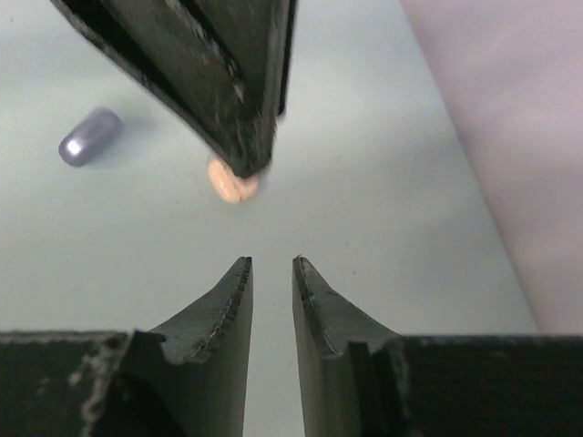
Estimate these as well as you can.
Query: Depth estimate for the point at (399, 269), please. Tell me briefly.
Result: 48.4 centimetres.
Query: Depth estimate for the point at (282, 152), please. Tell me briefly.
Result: 46.3 centimetres.
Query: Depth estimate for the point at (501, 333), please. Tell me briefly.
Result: 52.1 centimetres.
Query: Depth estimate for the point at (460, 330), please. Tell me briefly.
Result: 49.6 centimetres.
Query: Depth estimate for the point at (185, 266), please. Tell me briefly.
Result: 38.6 centimetres.
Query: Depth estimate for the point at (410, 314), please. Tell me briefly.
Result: 47.4 centimetres.
